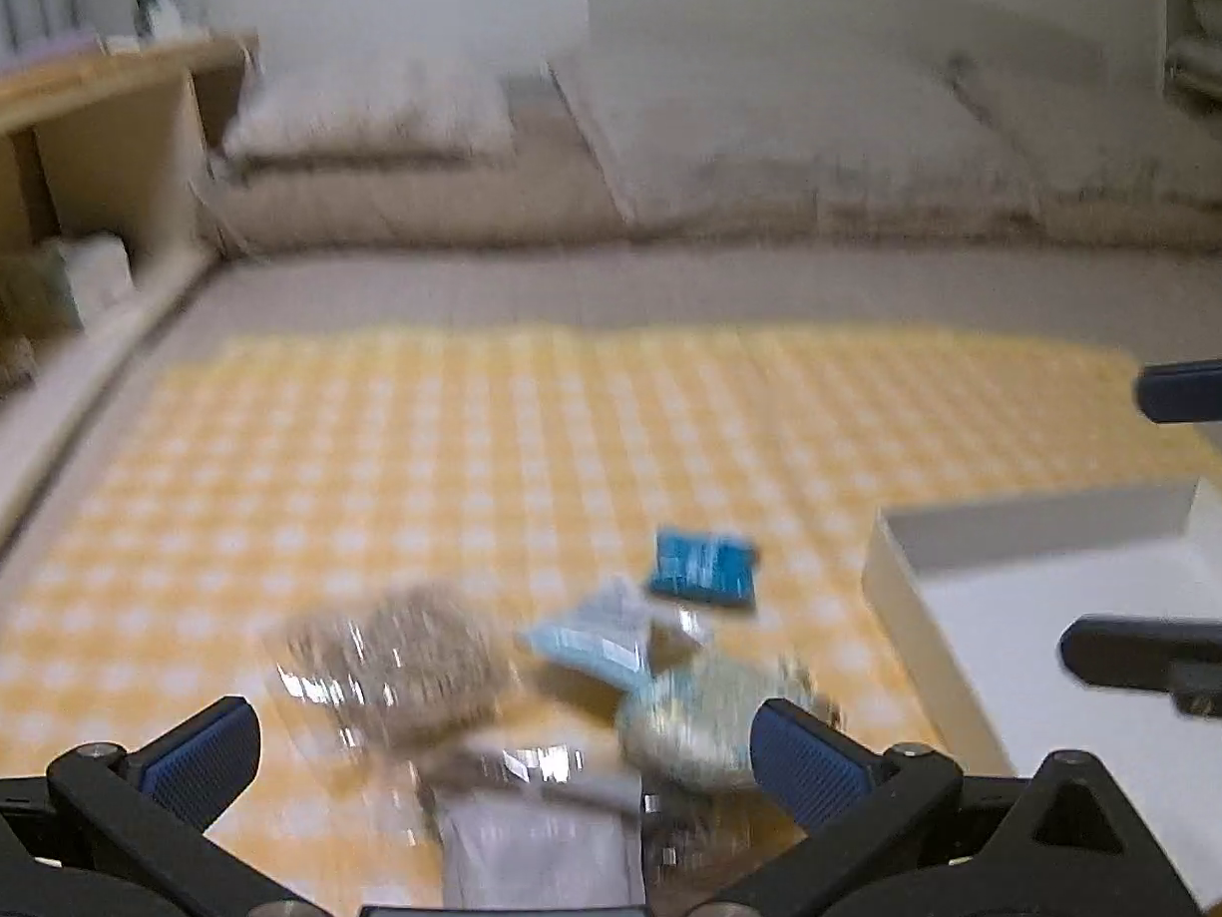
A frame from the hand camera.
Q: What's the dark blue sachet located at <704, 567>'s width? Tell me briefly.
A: 2.2 inches
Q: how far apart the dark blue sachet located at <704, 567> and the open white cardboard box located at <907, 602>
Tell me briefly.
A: The distance is about 4.6 inches.
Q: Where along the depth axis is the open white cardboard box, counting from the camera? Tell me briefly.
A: Depth: 13.4 inches.
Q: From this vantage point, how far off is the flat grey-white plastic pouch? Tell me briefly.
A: It's roughly 9.3 inches from the lens.
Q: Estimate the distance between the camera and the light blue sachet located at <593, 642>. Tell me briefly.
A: Maybe 13.6 inches.
